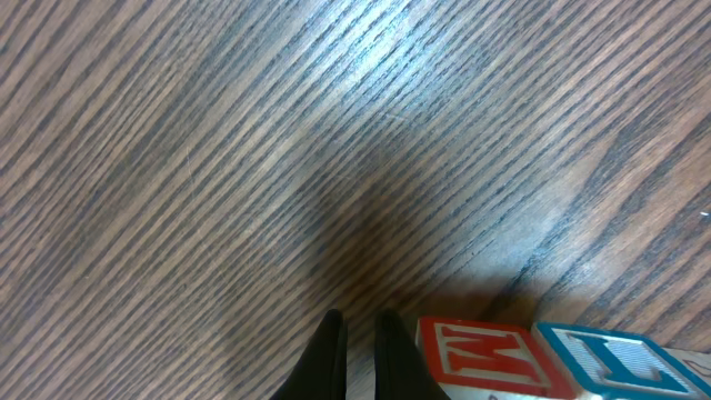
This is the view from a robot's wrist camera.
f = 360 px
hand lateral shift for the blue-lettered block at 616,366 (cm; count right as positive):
6
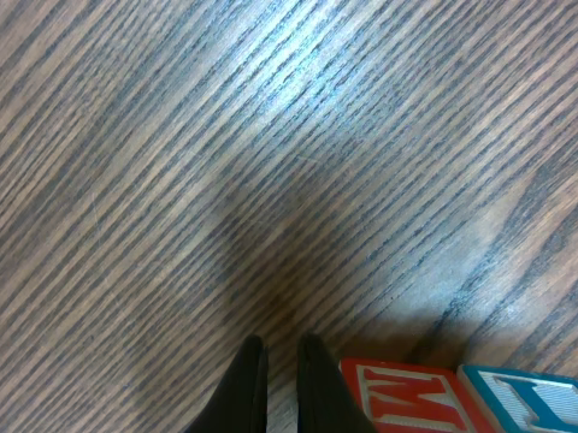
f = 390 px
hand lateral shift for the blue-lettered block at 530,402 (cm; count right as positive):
6
